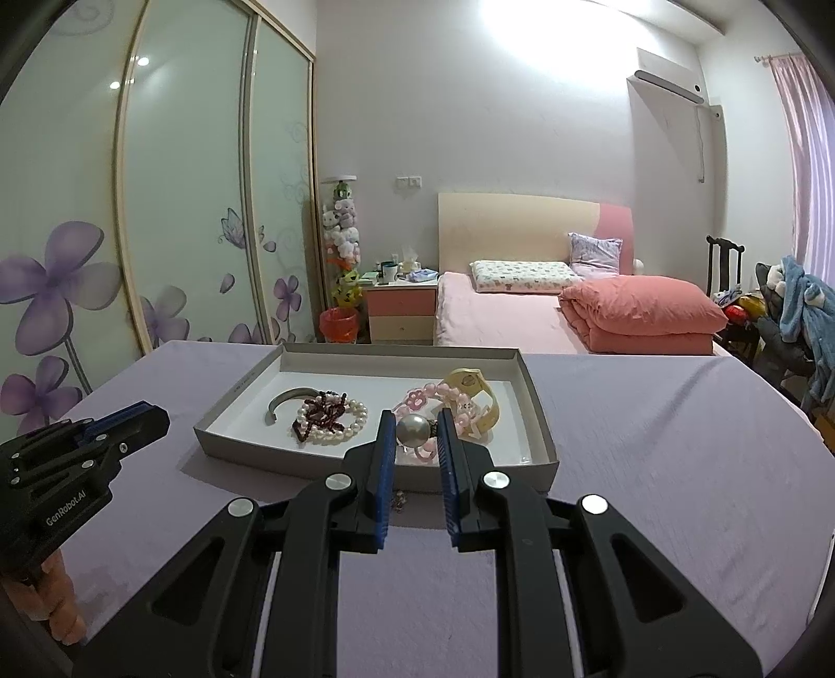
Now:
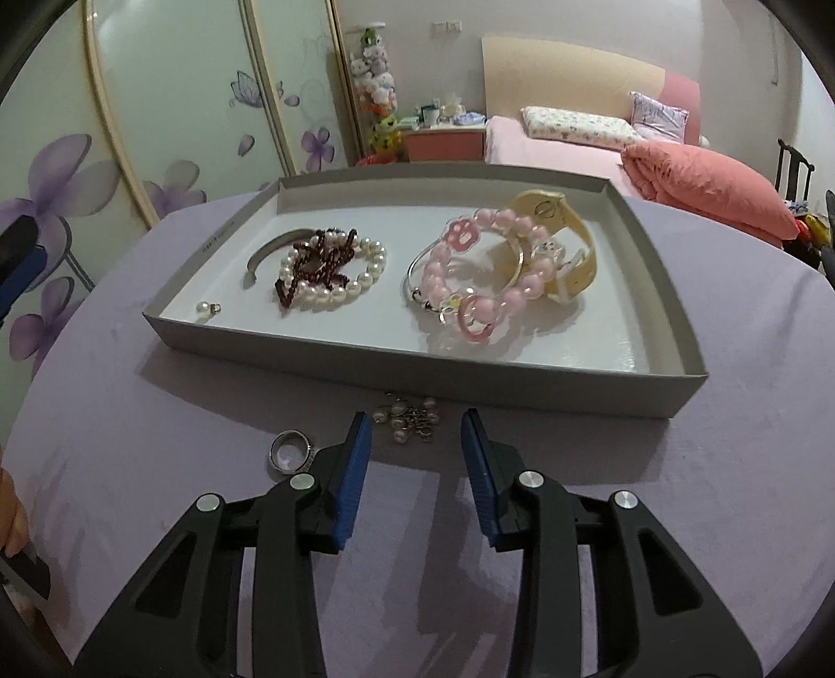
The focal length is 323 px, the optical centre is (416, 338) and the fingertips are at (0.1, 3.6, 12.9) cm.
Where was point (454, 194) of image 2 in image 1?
[410, 367]
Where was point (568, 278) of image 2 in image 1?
[478, 423]
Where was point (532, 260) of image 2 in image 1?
[457, 414]
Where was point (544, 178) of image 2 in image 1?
[472, 353]
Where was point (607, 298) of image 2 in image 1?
[509, 426]
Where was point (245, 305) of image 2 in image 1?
[270, 435]
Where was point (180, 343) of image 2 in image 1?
[218, 452]
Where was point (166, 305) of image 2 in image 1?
[210, 424]
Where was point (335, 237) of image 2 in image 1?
[332, 397]
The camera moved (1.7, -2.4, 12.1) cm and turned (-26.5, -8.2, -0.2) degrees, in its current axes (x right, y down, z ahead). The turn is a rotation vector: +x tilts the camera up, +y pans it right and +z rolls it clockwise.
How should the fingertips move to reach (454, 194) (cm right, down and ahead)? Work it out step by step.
In image 1: (410, 367)
Lens distortion: too large to triangulate
Depth ≈ 26.1 cm
Right of the camera ≈ 3.3 cm
Down from the camera ≈ -12.6 cm
From the fingertips = (right, down, depth) − fingertips = (3.3, -12.6, 26.1) − (0.1, 3.6, 12.9) = (3.2, -16.2, 13.2) cm
Would closing now pinch that exact spot? no
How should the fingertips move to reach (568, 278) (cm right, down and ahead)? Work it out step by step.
In image 1: (478, 423)
Lens distortion: too large to triangulate
Depth ≈ 15.4 cm
Right of the camera ≈ 7.9 cm
Down from the camera ≈ -3.1 cm
From the fingertips = (right, down, depth) − fingertips = (7.9, -3.1, 15.4) − (0.1, 3.6, 12.9) = (7.8, -6.7, 2.5) cm
Would closing now pinch that exact spot? no
